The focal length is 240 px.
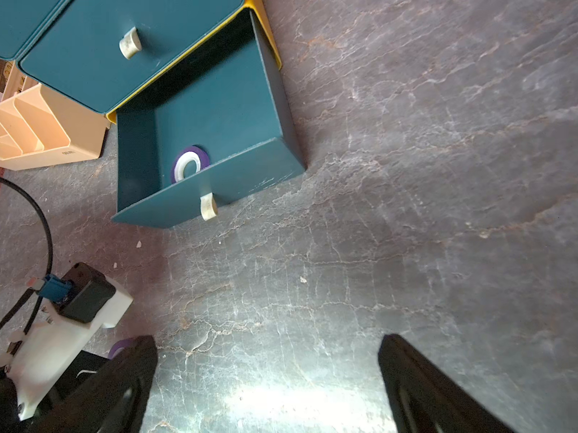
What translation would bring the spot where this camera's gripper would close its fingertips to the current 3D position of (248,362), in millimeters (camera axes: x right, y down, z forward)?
(-27, 71, 119)

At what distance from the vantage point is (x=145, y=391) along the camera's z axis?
0.282ft

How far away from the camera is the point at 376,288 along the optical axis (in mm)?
192

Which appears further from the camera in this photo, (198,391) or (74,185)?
(74,185)

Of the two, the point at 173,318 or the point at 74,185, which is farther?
the point at 74,185

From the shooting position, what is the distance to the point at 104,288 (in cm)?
17.4

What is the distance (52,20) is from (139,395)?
9.50 inches

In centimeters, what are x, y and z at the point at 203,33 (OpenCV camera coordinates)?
(-7.5, -14.9, 20.2)

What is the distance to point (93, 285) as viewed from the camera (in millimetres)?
168

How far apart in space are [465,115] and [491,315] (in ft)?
0.43

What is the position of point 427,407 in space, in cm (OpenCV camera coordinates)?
(3.6, 4.7, 7.0)

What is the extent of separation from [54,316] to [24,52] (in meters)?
0.19

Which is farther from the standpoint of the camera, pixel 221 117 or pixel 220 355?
pixel 221 117

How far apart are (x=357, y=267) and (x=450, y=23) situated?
20.0 centimetres

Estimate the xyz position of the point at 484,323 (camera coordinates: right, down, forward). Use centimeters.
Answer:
(12.1, 6.2, 16.8)

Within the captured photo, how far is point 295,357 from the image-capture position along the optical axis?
0.661 ft

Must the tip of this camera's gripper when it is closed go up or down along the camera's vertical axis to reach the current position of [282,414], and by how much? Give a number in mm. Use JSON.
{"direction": "down", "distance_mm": 98}

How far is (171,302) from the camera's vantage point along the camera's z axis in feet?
0.84

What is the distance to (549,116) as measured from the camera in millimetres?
177

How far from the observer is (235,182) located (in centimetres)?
21.4

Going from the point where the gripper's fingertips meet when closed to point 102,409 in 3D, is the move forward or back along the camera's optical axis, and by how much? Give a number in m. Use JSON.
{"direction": "back", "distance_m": 0.031}

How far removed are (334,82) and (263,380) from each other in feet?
0.85

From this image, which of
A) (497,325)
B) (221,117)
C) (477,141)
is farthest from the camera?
(221,117)

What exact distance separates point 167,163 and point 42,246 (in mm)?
308

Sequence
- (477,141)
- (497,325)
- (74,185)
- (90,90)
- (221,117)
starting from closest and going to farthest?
(497,325) → (477,141) → (90,90) → (221,117) → (74,185)

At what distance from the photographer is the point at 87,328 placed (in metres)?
0.17

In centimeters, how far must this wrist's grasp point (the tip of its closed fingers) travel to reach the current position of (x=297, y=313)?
11.7
